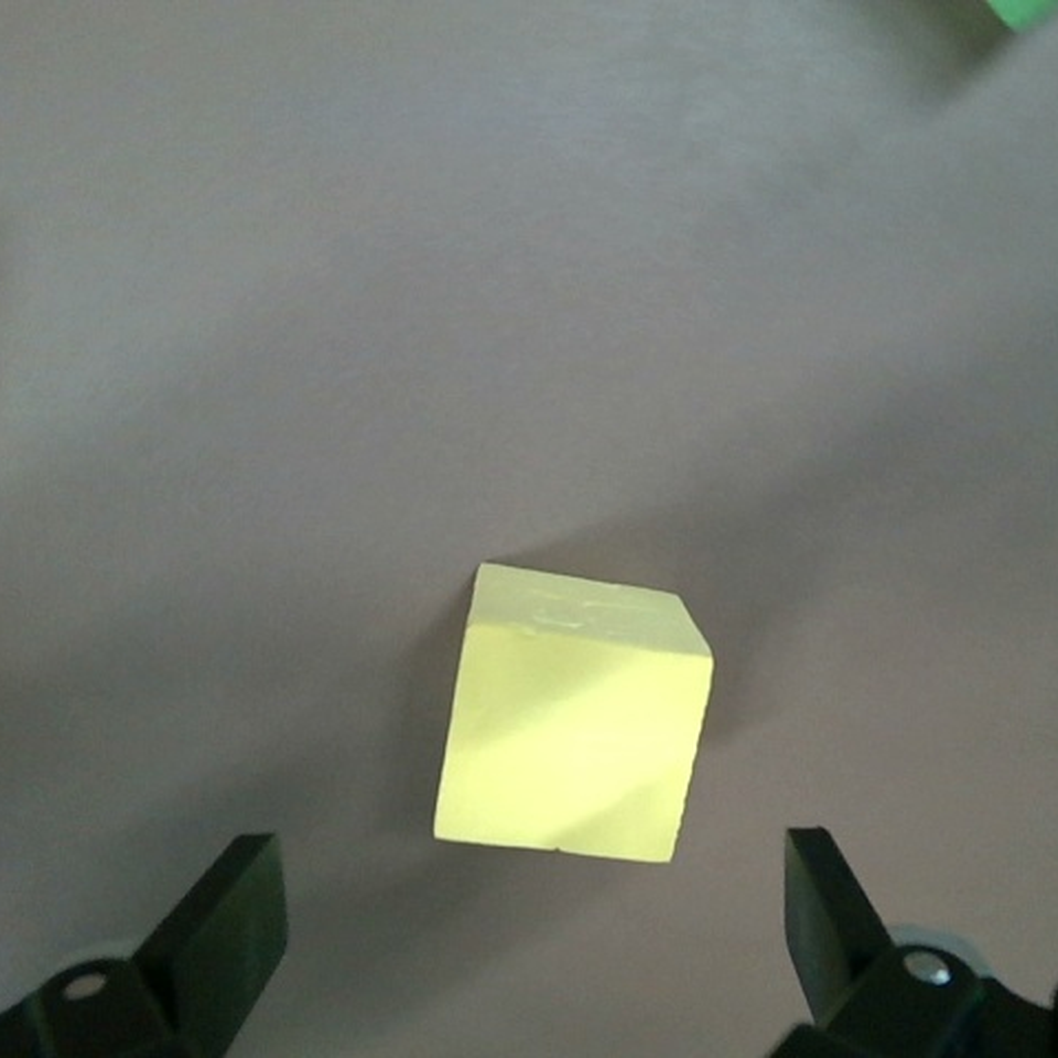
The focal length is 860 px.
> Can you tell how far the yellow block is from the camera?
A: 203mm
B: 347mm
A
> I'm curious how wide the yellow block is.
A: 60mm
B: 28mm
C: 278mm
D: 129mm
A
